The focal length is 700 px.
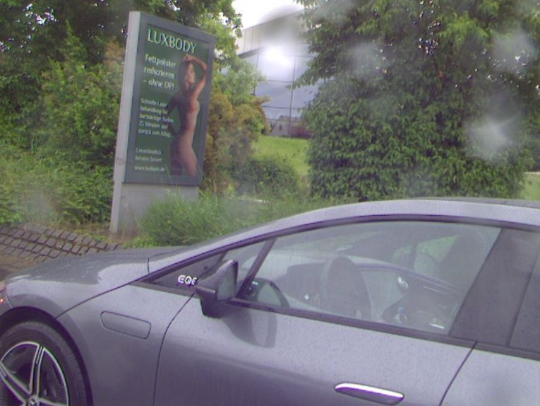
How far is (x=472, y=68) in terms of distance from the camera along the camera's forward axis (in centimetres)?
710

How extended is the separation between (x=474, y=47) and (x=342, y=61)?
1.49 metres

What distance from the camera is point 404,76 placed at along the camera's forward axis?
727 cm

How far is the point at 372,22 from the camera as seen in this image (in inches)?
292

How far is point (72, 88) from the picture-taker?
1019 cm

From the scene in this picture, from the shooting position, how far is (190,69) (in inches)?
351

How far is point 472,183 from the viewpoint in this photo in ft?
24.0

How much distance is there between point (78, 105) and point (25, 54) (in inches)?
77.5

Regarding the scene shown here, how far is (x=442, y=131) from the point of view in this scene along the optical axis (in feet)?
24.8

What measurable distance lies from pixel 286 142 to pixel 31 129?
39694 mm

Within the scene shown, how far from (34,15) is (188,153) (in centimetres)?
375

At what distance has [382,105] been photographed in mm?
7324

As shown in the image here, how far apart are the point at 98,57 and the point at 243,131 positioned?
2.97 m

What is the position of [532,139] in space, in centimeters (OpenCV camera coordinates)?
(299, -70, 774)

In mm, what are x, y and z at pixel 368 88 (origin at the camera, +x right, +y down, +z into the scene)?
(1074, -1198, 7453)

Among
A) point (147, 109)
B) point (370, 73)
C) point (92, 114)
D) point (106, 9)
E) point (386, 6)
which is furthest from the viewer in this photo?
point (106, 9)

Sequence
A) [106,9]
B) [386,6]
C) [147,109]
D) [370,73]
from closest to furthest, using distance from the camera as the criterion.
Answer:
1. [386,6]
2. [370,73]
3. [147,109]
4. [106,9]

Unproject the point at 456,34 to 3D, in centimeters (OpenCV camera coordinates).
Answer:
(163, -141, 593)

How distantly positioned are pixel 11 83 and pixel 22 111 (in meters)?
0.45

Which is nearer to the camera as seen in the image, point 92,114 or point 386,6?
point 386,6

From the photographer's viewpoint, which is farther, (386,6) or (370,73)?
(370,73)

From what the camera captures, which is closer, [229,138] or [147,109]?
[147,109]

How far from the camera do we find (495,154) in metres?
7.46
